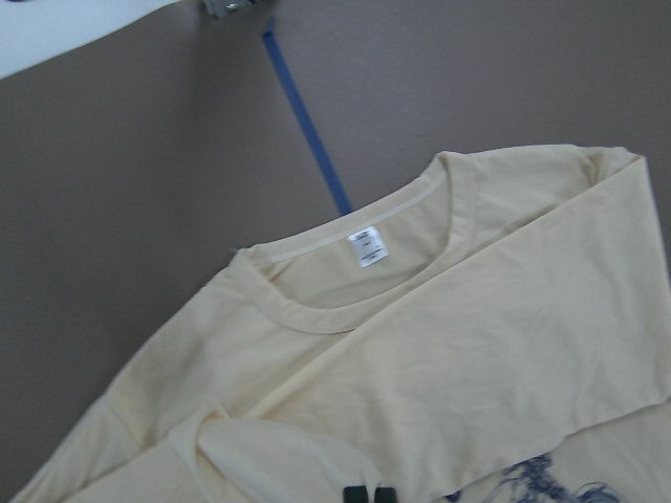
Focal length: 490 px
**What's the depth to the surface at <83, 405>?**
0.344 meters.

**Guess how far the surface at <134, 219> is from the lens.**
0.370 meters.

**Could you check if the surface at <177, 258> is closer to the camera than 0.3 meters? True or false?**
False.

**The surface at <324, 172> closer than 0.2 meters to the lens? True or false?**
False.

